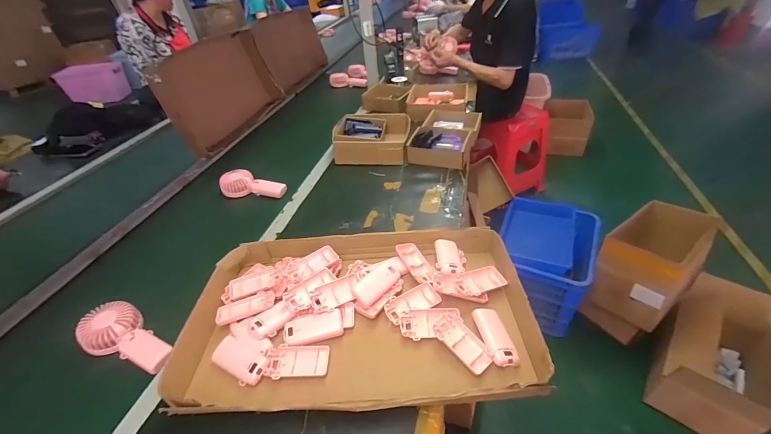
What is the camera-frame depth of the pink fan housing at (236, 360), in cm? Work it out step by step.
Opposite edges: (220, 341), (262, 375)
True span parallel to the image plane ≈ 8.1 cm
Apparent span = √((262 − 220)² + (375 − 341)²) = 54 px
Focal length ≈ 340 px
Distance = focal length × true span / apparent span = 340 × 8.1 / 54 = 51.0 cm
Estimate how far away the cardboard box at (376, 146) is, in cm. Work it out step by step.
Opposite edges: (332, 136), (409, 136)
True span parallel to the image plane ≈ 23.4 cm
Apparent span = 409 − 332 = 77 px
Distance = focal length × true span / apparent span = 340 × 23.4 / 77 = 103.3 cm
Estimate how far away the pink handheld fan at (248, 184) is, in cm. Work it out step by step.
Opposite edges: (219, 185), (287, 185)
True span parallel to the image plane ≈ 18.5 cm
Apparent span = 287 − 219 = 68 px
Distance = focal length × true span / apparent span = 340 × 18.5 / 68 = 92.5 cm
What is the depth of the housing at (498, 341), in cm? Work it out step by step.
Opposite edges: (481, 308), (508, 366)
True span parallel to the image plane ≈ 9.7 cm
Apparent span = √((508 − 481)² + (366 − 308)²) = 64 px
Distance = focal length × true span / apparent span = 340 × 9.7 / 64 = 51.5 cm
